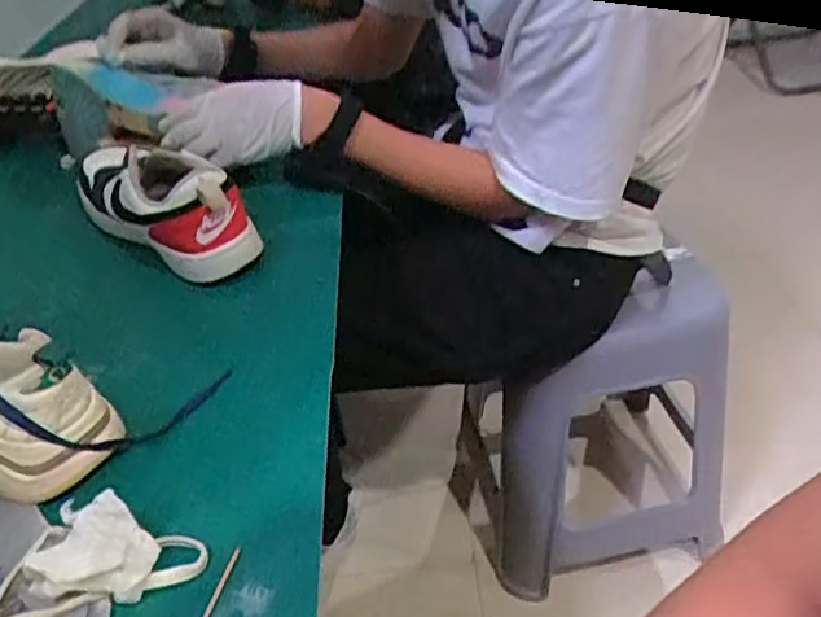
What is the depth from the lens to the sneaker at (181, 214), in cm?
70.1
